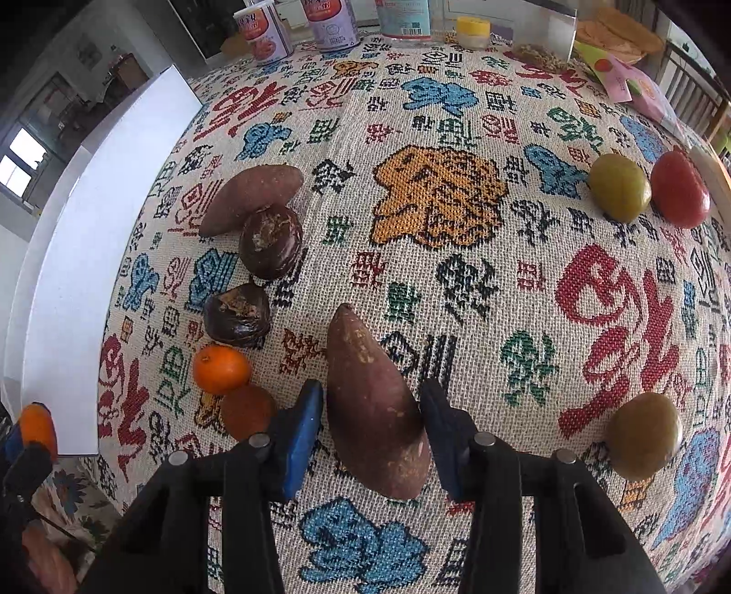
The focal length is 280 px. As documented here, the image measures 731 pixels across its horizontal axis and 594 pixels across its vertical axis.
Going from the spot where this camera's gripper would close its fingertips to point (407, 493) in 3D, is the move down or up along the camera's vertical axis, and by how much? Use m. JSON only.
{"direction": "down", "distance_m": 0.042}

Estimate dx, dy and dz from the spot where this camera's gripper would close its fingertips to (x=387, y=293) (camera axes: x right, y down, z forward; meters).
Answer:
(0.009, -0.048, 0.024)

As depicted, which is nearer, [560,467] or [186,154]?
[560,467]

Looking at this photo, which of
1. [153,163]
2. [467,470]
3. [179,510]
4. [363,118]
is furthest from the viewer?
[153,163]

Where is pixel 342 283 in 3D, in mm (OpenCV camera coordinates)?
(-15, -18, 161)

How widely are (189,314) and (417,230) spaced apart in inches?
6.61

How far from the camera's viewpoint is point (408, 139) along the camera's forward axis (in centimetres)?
18.5

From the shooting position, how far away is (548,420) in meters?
0.12

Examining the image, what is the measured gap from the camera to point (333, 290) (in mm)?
161

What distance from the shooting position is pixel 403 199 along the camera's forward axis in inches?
6.63

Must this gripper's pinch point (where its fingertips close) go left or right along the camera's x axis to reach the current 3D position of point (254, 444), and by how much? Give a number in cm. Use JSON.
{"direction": "left", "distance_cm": 3.6}

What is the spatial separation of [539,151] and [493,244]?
0.352 feet

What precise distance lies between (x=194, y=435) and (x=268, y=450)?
123mm

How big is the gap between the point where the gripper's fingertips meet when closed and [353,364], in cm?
2.4

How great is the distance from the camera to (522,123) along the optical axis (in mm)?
176

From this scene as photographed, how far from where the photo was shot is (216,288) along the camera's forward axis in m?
0.18

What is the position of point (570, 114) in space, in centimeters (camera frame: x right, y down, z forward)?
(20.5, -20.3, 17.5)

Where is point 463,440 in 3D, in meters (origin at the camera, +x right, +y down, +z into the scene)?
(0.029, 0.039, 0.078)

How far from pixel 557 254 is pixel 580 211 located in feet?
0.15

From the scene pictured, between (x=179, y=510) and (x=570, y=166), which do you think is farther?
(x=570, y=166)

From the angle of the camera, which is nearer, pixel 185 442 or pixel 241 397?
pixel 241 397

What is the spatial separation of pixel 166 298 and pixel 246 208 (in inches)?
4.19

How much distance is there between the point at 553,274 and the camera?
141mm

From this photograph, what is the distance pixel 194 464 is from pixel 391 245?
14.6 centimetres

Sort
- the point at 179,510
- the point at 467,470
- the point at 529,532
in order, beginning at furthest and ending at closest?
1. the point at 529,532
2. the point at 467,470
3. the point at 179,510

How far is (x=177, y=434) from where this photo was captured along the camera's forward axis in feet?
0.50

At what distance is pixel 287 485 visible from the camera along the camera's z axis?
0.07m
